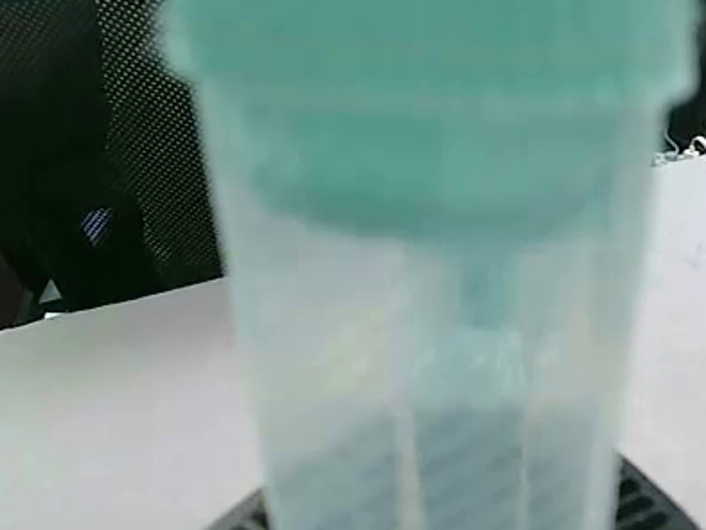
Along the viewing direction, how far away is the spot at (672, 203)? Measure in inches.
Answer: 16.8 in
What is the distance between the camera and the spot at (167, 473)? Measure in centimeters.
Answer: 35.1 cm
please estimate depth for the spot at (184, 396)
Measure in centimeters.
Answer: 39.7 cm
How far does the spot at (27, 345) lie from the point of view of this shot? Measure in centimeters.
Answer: 48.6 cm
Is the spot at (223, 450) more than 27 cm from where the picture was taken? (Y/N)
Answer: Y
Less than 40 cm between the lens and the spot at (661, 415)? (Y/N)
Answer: Y
